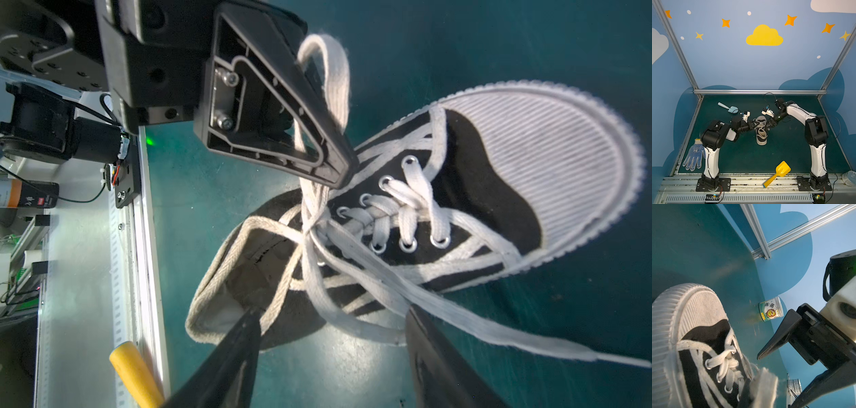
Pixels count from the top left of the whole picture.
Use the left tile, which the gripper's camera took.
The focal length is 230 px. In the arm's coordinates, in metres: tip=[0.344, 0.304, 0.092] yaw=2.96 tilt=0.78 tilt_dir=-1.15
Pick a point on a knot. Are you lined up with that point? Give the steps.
Knot: pixel (311, 228)
Spot straight below the gripper: (349, 300)
Gap right in the image ≈ -0.012 m
Gap up in the image ≈ 0.033 m
Image right, in the arm's axes = (cos(yaw), sin(yaw)) = (cos(2.96), sin(2.96)) = (-0.984, 0.181)
Image up, in the arm's axes = (-sin(yaw), cos(yaw)) = (-0.181, -0.984)
Move = gap right · image right + gap up · image up = -0.012 · (-0.984, 0.181) + 0.033 · (-0.181, -0.984) = (0.006, -0.035) m
New position = tip + move = (0.344, 0.304) + (0.006, -0.035) = (0.350, 0.269) m
Distance to move = √(0.006² + (-0.035)²) = 0.036 m
Lined up (within 0.02 m)? 0.036 ≥ 0.02, so no
